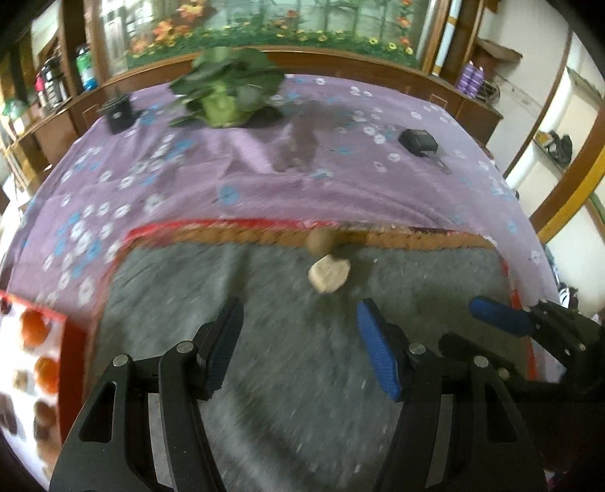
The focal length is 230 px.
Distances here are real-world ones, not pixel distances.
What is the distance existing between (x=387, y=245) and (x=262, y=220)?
0.342 feet

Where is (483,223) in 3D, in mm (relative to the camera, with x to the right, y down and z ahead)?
(235, -30, 229)

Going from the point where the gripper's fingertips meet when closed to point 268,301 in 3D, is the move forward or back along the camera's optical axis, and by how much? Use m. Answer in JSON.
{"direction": "forward", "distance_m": 0.024}

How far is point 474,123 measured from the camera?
0.941 meters

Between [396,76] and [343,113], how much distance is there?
1.021 m

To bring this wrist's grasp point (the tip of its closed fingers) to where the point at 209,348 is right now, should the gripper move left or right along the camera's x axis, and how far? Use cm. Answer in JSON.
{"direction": "left", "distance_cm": 3.3}

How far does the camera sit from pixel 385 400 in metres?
0.123

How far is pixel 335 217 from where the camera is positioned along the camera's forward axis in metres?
0.198

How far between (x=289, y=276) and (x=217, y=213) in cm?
8.6

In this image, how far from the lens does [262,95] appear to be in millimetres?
223

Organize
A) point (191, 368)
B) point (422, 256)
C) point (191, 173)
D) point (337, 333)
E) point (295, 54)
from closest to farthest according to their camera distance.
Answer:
point (191, 368)
point (337, 333)
point (422, 256)
point (191, 173)
point (295, 54)

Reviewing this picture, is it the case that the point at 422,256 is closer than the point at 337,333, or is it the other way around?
the point at 337,333

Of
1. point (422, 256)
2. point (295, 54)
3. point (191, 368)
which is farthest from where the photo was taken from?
point (295, 54)

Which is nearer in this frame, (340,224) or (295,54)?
(340,224)

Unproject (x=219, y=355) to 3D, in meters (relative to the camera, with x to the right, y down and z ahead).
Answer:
(-0.030, 0.041, 0.077)

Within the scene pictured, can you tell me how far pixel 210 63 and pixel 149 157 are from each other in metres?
0.145

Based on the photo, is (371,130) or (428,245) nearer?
(428,245)

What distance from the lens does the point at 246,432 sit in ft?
0.346

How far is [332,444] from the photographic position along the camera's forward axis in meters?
0.105

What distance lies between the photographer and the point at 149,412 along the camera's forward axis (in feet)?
0.329

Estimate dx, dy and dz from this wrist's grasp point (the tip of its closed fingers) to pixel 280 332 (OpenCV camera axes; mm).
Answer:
(-13, 21, 14)

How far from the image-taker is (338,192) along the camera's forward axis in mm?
203

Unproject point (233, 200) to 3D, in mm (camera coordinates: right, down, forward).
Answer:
(-59, -42, 199)

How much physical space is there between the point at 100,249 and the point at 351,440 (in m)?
0.264

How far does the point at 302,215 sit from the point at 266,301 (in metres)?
0.080

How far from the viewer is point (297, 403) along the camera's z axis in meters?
0.120

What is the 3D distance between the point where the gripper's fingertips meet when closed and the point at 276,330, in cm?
2.8
